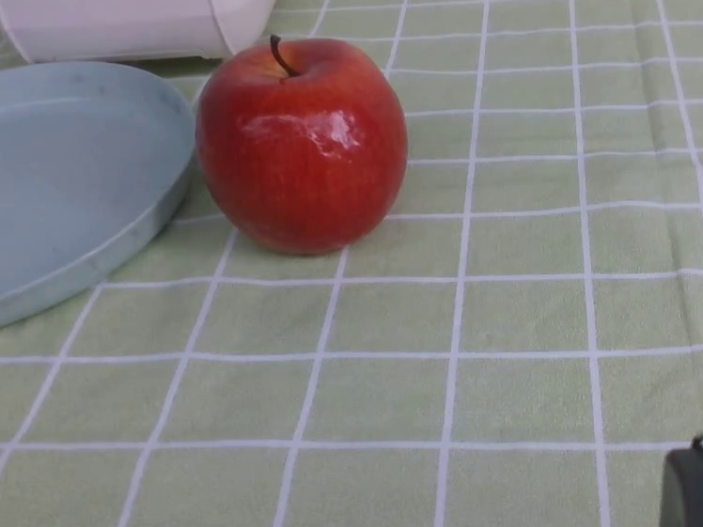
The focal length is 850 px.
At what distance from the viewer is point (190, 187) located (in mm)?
394

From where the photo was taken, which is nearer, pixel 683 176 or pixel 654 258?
pixel 654 258

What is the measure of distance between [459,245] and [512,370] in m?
0.07

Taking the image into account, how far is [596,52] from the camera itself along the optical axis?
1.420ft

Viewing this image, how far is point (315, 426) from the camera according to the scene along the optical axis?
0.919 feet

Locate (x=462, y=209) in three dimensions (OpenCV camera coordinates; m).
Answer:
(0.046, -0.022, 0.354)

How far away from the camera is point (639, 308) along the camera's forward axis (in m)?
0.29

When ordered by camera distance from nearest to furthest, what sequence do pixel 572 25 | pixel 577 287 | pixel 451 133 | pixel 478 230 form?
1. pixel 577 287
2. pixel 478 230
3. pixel 451 133
4. pixel 572 25

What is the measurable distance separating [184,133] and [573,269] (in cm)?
19.6

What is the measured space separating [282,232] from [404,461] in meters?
0.10

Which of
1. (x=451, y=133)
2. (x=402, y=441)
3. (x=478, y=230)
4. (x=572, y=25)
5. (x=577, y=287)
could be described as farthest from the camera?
(x=572, y=25)

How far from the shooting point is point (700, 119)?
0.37m

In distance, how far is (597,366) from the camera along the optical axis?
0.28 m

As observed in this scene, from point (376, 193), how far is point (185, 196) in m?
0.11

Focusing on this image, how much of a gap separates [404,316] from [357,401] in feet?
0.14

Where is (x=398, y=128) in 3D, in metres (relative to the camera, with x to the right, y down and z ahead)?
(0.018, -0.051, 0.324)

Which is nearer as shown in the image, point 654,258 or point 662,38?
point 654,258

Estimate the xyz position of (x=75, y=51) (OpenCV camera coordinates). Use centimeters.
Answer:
(-13.6, -10.6, 45.4)

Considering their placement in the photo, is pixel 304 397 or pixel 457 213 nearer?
pixel 304 397

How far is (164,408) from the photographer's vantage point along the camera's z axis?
11.74 inches

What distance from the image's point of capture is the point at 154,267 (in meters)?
0.36

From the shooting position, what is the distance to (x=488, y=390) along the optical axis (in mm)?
279

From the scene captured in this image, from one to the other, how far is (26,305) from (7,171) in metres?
0.11
